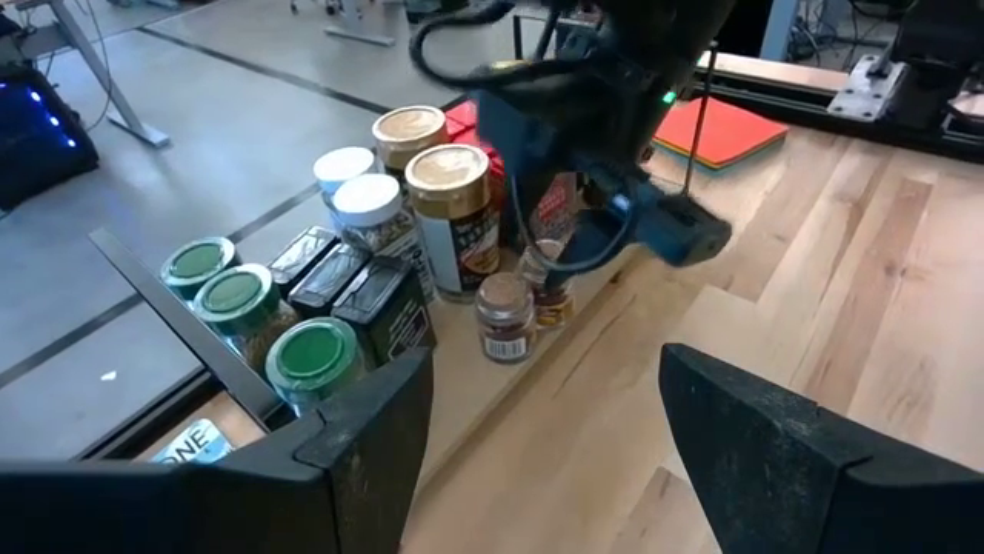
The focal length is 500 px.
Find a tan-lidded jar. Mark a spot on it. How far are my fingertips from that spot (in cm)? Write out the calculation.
Where the fingertips would meet: at (541, 368), depth ≈ 11.0 cm
Tan-lidded jar: at (455, 213), depth ≈ 33.3 cm
Ahead = object depth - fingertip depth = 33.3 - 11.0 = 22.3 cm
Right of the fingertips ≈ -3.7 cm
Down from the fingertips ≈ -6.4 cm
Total distance = sqrt(ahead^2 + right^2 + down^2) = sqrt(22.3^2 + (-3.7)^2 + (-6.4)^2) = 23.5 cm
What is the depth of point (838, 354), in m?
0.384
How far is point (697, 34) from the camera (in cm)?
23.5
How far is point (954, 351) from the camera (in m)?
0.377
